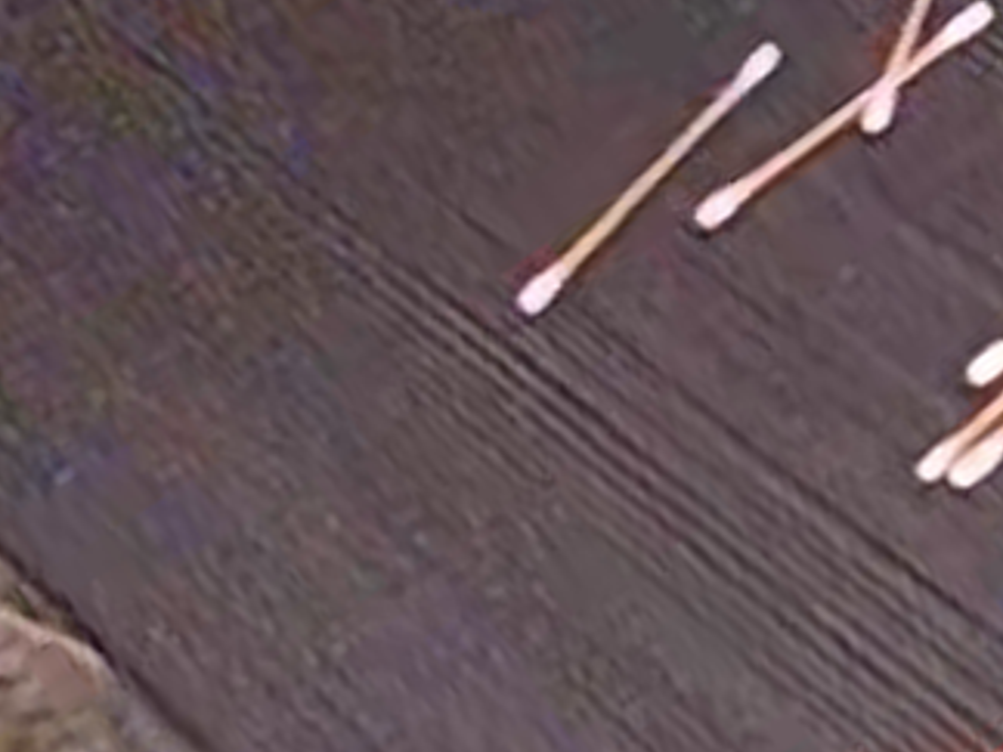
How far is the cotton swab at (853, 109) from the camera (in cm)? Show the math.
Opposite edges: (694, 226), (993, 5)
True size ~ 6.9 cm
Size in pixels = sqrt((993 - 694)**2 + (226 - 5)**2) = 372 px
Focal length ~ 2430 px
Depth = focal length * true size / size in pixels = 2430 * 6.9 / 372 = 45.1 cm
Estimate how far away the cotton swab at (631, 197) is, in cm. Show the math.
Opposite edges: (780, 48), (518, 313)
True size ~ 6.8 cm
Size in pixels = sqrt((780 - 518)**2 + (313 - 48)**2) = 373 px
Depth = focal length * true size / size in pixels = 2430 * 6.8 / 373 = 44.3 cm
